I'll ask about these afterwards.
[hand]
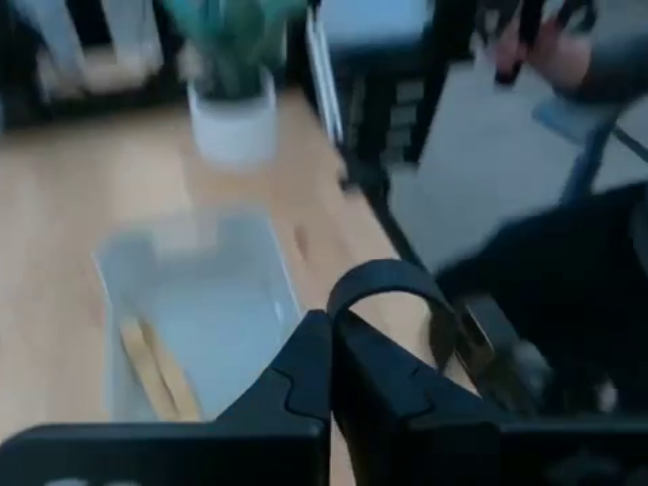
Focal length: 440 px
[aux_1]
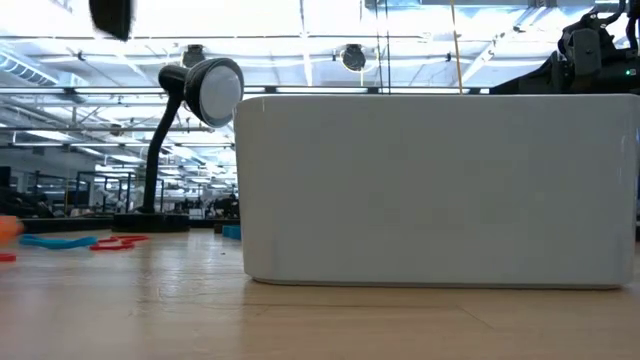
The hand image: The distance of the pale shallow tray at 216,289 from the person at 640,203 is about 25.7 inches.
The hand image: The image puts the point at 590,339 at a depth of 24.8 inches.
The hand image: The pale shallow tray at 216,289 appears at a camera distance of 15.5 inches.
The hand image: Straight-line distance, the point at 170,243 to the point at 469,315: 9.5 inches.
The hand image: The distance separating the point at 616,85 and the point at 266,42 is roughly 20.5 inches.
